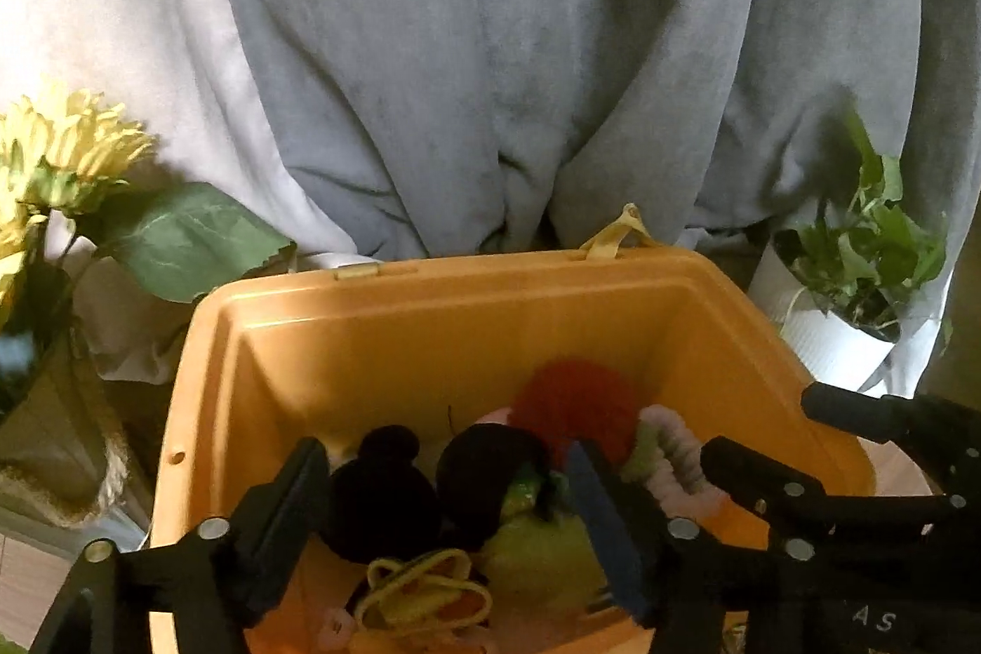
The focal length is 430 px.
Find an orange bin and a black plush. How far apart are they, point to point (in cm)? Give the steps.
Orange bin: pixel (419, 344), depth ≈ 22.3 cm
Black plush: pixel (478, 464), depth ≈ 20.9 cm
Offset across the image ≈ 6.7 cm
Depth offset = 22.3 - 20.9 = 1.4 cm
Total distance = sqrt(offset across the image^2 + depth offset^2) = sqrt(6.7^2 + 1.4^2) = 6.8 cm
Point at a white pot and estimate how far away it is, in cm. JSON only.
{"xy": [805, 332], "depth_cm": 21.7}
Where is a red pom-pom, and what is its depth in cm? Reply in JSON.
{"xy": [575, 398], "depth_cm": 23.1}
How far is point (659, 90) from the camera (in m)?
0.20
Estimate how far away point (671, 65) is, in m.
0.18
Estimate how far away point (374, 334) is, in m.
0.21
